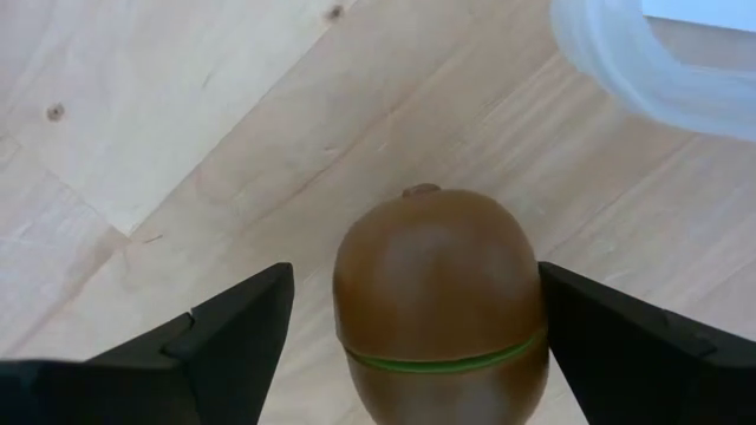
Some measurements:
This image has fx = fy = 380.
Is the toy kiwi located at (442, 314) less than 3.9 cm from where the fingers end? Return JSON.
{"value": true}
